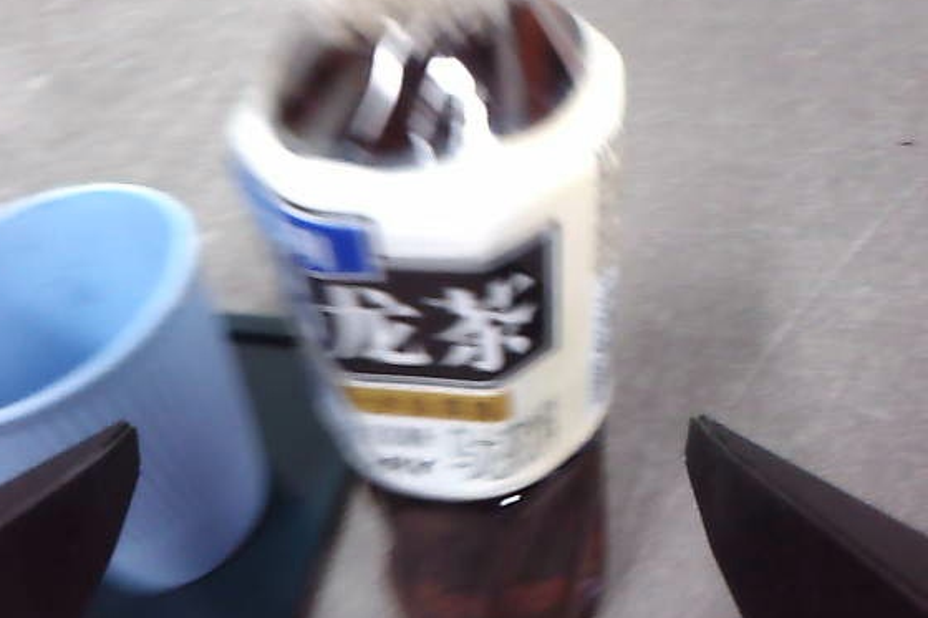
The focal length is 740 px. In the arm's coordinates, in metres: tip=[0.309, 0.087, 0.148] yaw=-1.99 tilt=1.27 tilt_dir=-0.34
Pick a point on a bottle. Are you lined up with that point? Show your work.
Bottle: at (425, 146)
Going straight down, the gripper lands at: (416, 443)
Gap right in the picture ≈ 0.012 m
Gap up in the picture ≈ 0.007 m
Picture right, in the arm's axes = (cos(yaw), sin(yaw)) = (cos(-1.99), sin(-1.99)) = (-0.407, -0.913)
Picture up, in the arm's axes = (-sin(yaw), cos(yaw)) = (0.913, -0.407)
Move = gap right × picture right + gap up × picture up = 0.012 × (-0.407, -0.913) + 0.007 × (0.913, -0.407) = (0.002, -0.014) m
Goal = tip + move = (0.309, 0.087) + (0.002, -0.014) = (0.311, 0.073) m
Length of the move = √(0.002² + (-0.014)²) = 0.014 m
Lined up (within 0.02 m)? 0.014 < 0.02, so yes
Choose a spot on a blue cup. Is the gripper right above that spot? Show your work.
Blue cup: at (57, 320)
Going straight down, the gripper lands at: (416, 443)
Gap right in the picture ≈ -0.124 m
Gap up in the picture ≈ 0.096 m
Picture right, in the arm's axes = (cos(yaw), sin(yaw)) = (cos(-1.99), sin(-1.99)) = (-0.407, -0.913)
Picture up, in the arm's axes = (-sin(yaw), cos(yaw)) = (0.913, -0.407)
Move = gap right × picture right + gap up × picture up = -0.124 × (-0.407, -0.913) + 0.096 × (0.913, -0.407) = (0.138, 0.074) m
Goal = tip + move = (0.309, 0.087) + (0.138, 0.074) = (0.447, 0.161) m
Length of the move = √(0.138² + 0.074²) = 0.157 m
Lined up (within 0.02 m)? 0.157 ≥ 0.02, so no
